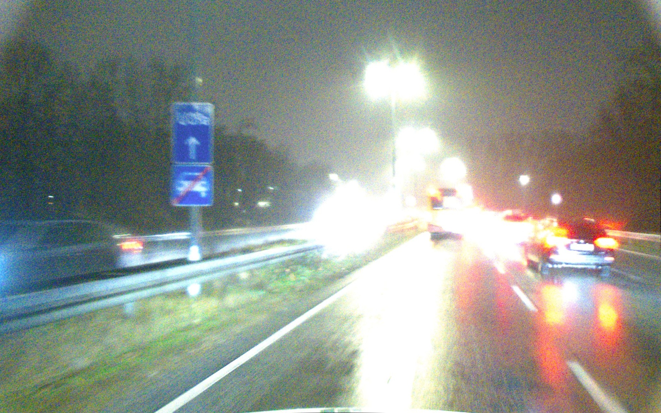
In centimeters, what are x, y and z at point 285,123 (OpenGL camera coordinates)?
(-78, 118, -861)

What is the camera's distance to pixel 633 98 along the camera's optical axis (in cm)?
4095

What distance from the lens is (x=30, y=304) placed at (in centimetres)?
490

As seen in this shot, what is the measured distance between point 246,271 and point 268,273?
39.4 inches

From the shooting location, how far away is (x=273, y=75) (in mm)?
8527

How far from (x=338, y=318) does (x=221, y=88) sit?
3.78 meters

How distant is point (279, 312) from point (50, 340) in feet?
11.3

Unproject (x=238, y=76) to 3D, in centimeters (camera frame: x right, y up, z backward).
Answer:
(-151, 186, -860)

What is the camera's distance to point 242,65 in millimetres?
8476

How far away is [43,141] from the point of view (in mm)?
44053

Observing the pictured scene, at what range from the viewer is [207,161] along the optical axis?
337 inches

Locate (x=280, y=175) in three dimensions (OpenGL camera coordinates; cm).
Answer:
(-87, 41, -877)

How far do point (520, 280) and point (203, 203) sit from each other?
25.9 feet

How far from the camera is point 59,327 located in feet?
19.2

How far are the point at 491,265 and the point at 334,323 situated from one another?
10.5 meters

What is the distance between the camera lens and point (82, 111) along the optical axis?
1776 inches

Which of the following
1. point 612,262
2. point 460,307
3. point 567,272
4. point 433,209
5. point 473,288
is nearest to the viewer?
point 460,307

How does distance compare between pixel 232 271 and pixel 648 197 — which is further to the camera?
pixel 648 197

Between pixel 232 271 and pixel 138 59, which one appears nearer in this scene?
pixel 138 59

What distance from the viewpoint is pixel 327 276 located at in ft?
43.1

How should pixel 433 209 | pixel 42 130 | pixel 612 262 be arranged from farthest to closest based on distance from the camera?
pixel 42 130
pixel 433 209
pixel 612 262

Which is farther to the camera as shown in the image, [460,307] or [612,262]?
[612,262]

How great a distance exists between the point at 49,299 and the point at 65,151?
4603cm
